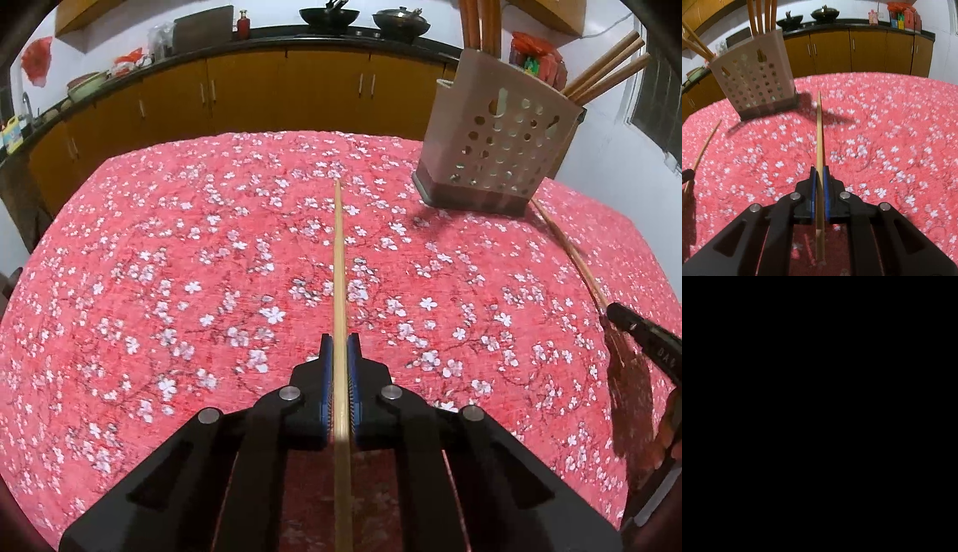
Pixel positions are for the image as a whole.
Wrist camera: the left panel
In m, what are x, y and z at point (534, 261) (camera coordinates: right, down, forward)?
(0.179, -0.013, 0.192)

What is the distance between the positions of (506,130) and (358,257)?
6.35 inches

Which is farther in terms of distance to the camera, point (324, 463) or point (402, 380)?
point (402, 380)

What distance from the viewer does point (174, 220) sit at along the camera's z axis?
0.18 meters

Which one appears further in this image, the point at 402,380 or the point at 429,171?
the point at 429,171

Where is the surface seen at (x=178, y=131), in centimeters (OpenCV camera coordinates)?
(-86.2, -76.7, 105.0)

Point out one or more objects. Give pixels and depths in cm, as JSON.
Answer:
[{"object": "red floral tablecloth", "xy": [192, 255], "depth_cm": 16.3}, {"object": "wooden chopstick", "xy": [338, 264], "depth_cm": 15.9}, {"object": "beige perforated utensil holder", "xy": [498, 136], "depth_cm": 16.2}]

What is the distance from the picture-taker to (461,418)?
6.3 cm

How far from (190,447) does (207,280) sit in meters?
0.12

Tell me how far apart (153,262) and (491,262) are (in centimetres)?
25.7

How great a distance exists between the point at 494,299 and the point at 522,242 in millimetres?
91

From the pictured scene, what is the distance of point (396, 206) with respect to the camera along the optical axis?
215 mm

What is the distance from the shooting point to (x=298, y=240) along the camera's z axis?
180mm

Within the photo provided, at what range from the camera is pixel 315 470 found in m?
0.09

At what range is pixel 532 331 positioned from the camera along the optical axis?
0.480 feet

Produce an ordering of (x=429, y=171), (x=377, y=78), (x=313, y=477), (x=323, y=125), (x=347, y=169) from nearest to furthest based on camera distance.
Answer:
(x=313, y=477) → (x=429, y=171) → (x=347, y=169) → (x=377, y=78) → (x=323, y=125)

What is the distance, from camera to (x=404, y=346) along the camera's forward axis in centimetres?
13.7

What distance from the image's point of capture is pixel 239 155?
0.25 metres
